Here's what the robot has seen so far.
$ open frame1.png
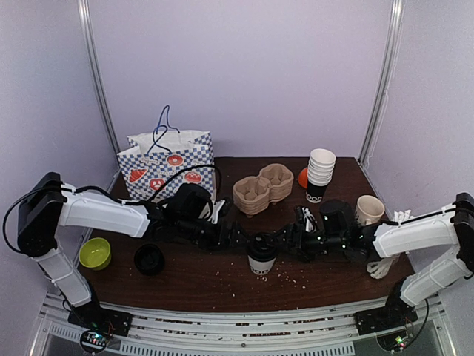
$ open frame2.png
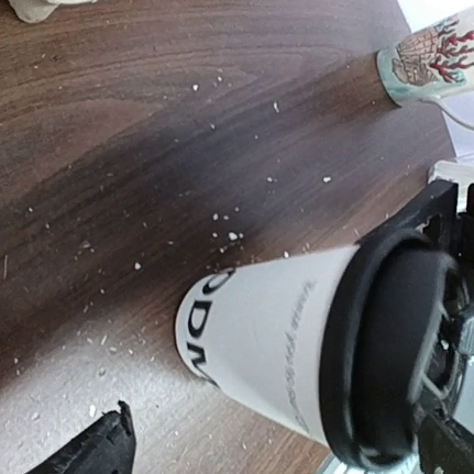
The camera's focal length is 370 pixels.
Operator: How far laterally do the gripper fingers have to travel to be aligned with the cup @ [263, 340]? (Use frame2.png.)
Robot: Something like 0.2 inches to the left.
